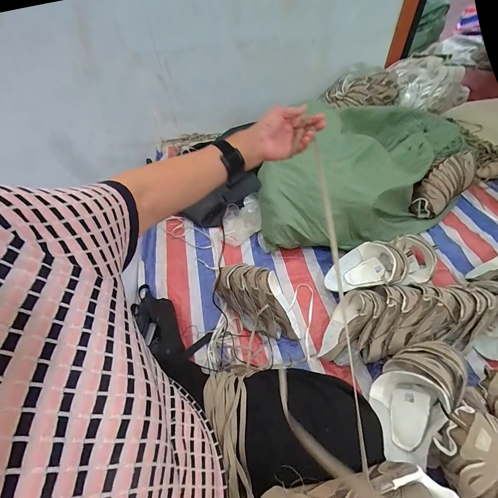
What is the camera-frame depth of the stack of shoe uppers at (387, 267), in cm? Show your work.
Edge pixels: (326, 275), (437, 263)
True span across the view ≈ 37.4 cm
Span in the image = √((437 − 326)² + (275 − 263)²) = 112 px
Focal length ≈ 260 px
Distance from the camera = focal length × true span / span in the image = 260 × 37.4 / 112 = 86.8 cm
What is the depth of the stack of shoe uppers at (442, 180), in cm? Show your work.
Edge pixels: (410, 213), (473, 153)
True span across the view ≈ 35.5 cm
Span in the image = √((473 − 410)² + (213 − 153)²) = 87 px
Distance from the camera = focal length × true span / span in the image = 260 × 35.5 / 87 = 106.1 cm
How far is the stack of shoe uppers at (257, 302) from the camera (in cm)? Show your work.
Edge pixels: (221, 268), (299, 339)
True span across the view ≈ 34.7 cm
Span in the image = √((299 − 221)² + (339 − 268)²) = 105 px
Distance from the camera = focal length × true span / span in the image = 260 × 34.7 / 105 = 85.9 cm
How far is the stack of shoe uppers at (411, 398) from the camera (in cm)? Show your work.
Edge pixels: (446, 343), (385, 459)
True span across the view ≈ 31.2 cm
Span in the image = √((446 − 385)² + (459 − 343)²) = 131 px
Distance from the camera = focal length × true span / span in the image = 260 × 31.2 / 131 = 61.9 cm
